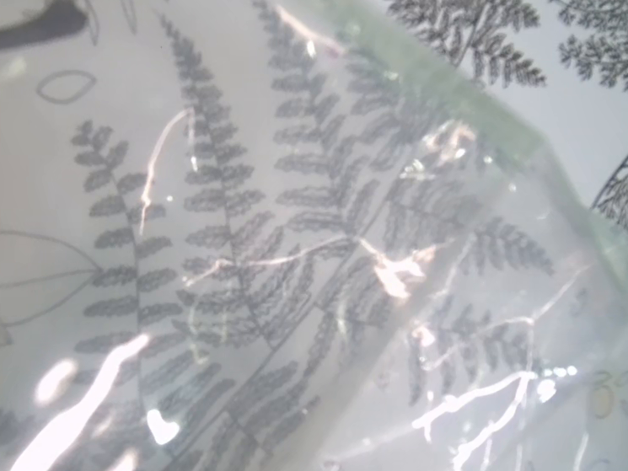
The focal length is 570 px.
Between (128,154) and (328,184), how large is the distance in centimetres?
3.8

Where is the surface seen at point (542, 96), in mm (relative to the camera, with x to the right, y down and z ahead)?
(47, -27, 138)

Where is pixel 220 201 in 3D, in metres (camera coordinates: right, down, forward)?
(-0.017, -0.005, 0.099)

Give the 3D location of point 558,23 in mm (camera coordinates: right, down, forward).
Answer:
(51, -43, 142)

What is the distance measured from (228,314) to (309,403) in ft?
0.073

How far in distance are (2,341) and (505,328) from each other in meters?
0.100

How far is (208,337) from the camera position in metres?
0.096

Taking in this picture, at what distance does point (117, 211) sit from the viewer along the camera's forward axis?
9.0cm

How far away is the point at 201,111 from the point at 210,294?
0.030 meters

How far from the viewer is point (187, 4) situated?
0.323 ft

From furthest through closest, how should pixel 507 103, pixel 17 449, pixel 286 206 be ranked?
pixel 507 103, pixel 286 206, pixel 17 449

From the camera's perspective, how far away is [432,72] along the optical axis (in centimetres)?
12.4

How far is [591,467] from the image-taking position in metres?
0.139

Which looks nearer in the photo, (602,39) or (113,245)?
(113,245)

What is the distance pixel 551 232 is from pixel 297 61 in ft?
0.221

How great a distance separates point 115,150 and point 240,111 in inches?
0.93

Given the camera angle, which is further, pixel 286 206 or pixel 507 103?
pixel 507 103

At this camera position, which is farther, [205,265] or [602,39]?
[602,39]

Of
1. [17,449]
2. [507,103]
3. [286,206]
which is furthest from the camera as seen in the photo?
[507,103]

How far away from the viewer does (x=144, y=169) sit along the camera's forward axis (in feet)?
0.304

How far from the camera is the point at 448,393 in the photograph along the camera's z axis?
0.121 metres

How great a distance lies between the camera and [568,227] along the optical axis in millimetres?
139

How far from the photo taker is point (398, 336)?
11.6cm
